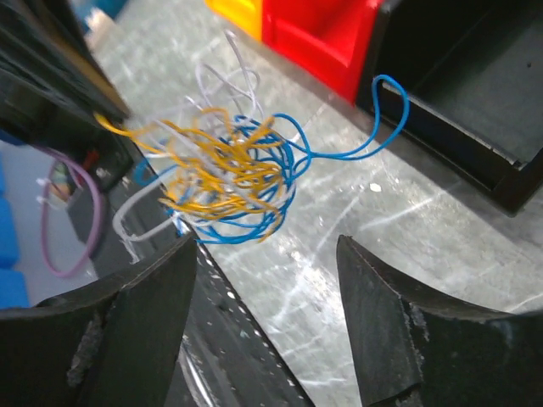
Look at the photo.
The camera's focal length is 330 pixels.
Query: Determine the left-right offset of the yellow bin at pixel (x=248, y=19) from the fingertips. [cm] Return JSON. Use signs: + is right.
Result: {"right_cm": -2.4}
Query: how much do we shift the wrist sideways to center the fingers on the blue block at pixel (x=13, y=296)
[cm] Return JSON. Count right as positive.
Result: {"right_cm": -31.4}
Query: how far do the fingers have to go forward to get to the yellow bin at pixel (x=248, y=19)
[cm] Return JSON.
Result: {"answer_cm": 24.0}
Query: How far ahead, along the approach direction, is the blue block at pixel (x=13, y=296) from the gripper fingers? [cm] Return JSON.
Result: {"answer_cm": 8.4}
